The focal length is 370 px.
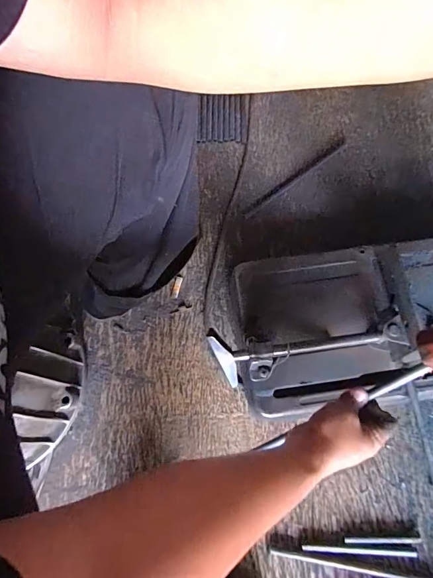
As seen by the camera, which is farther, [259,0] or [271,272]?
[271,272]

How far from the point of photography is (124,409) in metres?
0.629

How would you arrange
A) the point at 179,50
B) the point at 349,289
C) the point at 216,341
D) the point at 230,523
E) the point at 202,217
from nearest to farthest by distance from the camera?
the point at 179,50 → the point at 230,523 → the point at 216,341 → the point at 349,289 → the point at 202,217

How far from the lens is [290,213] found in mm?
751

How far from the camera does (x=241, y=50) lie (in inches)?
8.53

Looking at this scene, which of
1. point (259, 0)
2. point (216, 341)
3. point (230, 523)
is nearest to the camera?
point (259, 0)

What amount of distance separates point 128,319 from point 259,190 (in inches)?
14.42

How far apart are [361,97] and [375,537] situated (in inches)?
32.64

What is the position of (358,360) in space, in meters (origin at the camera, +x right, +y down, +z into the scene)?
(0.217, 0.110, 0.569)

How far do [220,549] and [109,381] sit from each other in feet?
1.370

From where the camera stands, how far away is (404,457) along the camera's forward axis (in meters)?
0.593

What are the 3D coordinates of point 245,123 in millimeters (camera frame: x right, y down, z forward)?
(62, -354, 799)

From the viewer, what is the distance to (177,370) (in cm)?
64.7

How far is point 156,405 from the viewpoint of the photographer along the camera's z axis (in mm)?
629

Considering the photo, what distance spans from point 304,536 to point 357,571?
0.277 ft

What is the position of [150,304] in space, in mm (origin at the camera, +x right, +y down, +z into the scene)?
(-121, 28, 682)

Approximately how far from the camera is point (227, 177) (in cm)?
77.3

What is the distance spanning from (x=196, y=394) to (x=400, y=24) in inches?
22.00

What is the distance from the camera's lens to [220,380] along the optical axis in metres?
0.639

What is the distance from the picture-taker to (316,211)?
0.751m

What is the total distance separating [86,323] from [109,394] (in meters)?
0.131

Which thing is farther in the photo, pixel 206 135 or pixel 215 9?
pixel 206 135

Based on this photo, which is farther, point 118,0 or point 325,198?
point 325,198
